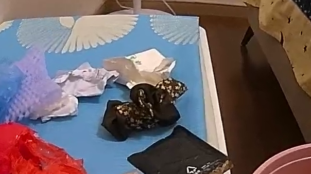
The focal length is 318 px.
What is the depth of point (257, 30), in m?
1.11
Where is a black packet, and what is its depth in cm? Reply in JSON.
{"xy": [180, 164], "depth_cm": 30.3}
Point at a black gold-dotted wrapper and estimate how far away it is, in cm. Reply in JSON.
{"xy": [144, 108], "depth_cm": 33.5}
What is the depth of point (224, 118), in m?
1.01
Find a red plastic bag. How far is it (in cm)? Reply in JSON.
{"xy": [30, 169], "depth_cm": 25.7}
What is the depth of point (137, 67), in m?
0.41
